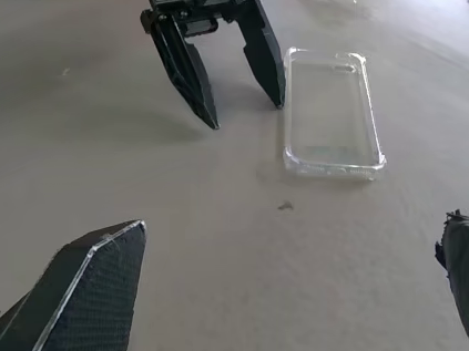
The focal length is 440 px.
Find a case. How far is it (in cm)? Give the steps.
Location: (333, 116)
Endpoints: (283, 114), (373, 114)
Size in the image = 373 − 283 = 90 px
Physical size ≈ 6.1 cm
Distance from the camera = focal length × physical size / size in the image = 440 × 6.1 / 90 = 29.8 cm
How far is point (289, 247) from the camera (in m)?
0.216
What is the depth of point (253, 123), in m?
0.275
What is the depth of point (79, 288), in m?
0.067
